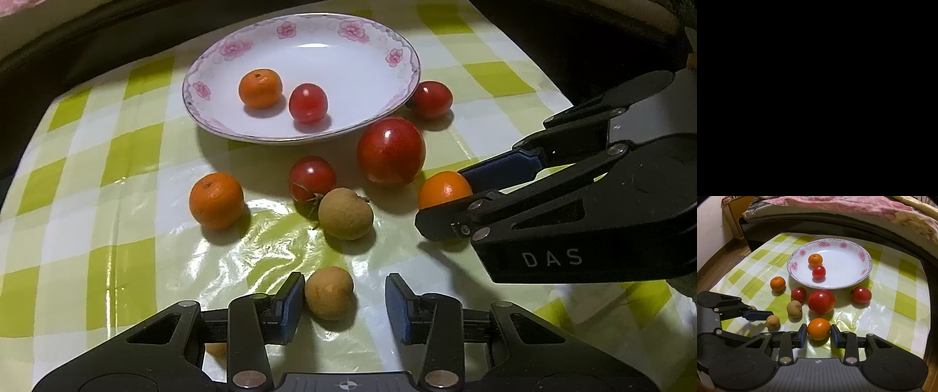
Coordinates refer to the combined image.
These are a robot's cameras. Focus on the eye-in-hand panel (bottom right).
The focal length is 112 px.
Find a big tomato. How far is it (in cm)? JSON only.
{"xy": [821, 301], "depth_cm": 16.4}
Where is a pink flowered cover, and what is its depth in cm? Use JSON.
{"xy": [847, 206], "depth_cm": 20.1}
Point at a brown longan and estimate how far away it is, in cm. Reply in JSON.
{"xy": [772, 322], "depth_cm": 16.8}
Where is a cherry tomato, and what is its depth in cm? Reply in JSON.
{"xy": [819, 272], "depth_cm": 20.8}
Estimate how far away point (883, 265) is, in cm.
23.4
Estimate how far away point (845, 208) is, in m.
0.21
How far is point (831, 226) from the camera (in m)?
0.29
